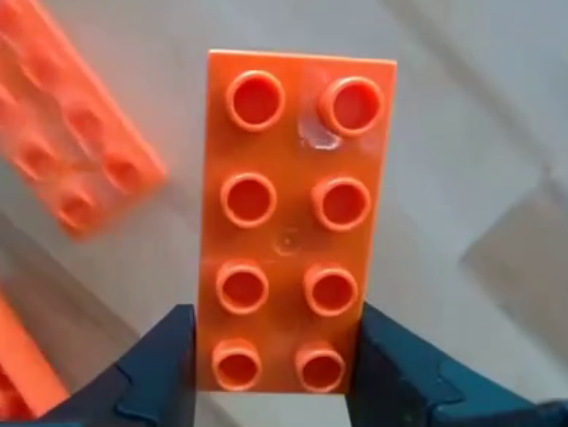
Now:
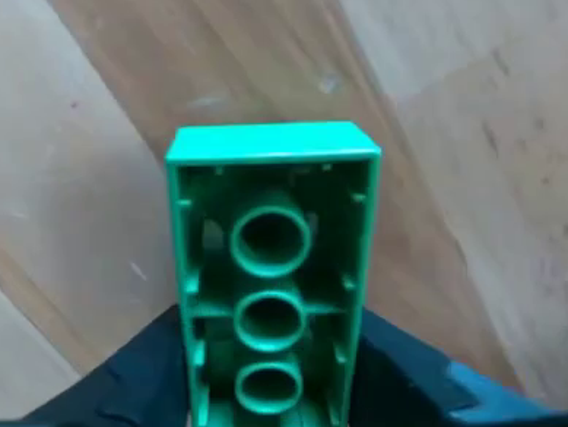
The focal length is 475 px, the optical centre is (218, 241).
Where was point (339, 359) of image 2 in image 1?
on the gripper
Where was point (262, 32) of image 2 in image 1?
out of view
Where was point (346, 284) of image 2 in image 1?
moved
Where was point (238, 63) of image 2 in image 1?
out of view
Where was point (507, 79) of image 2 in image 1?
out of view
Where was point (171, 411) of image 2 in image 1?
on the gripper
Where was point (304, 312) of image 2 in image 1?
moved
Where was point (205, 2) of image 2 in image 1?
out of view
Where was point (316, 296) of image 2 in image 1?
moved
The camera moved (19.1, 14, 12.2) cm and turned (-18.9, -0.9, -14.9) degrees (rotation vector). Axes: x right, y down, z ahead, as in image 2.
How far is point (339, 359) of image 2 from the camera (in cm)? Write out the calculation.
In image 1: it moves with the camera, so can't triangulate
Estimated depth: about 9.0 cm
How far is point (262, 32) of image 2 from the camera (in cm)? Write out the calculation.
In image 1: out of view, so can't triangulate
Estimated depth: about 7.9 cm
